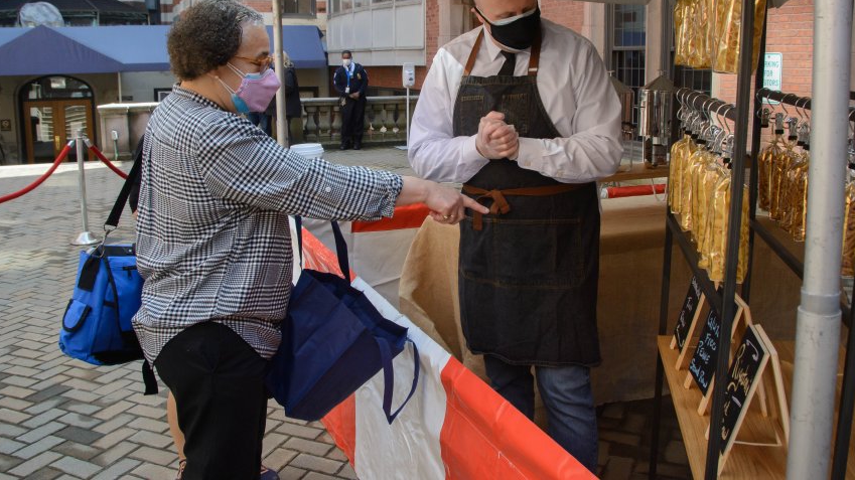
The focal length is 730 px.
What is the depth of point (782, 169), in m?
2.324
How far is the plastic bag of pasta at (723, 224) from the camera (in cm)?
204.1
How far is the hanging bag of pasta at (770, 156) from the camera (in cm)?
247.3
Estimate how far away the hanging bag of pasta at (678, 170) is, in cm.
262.1
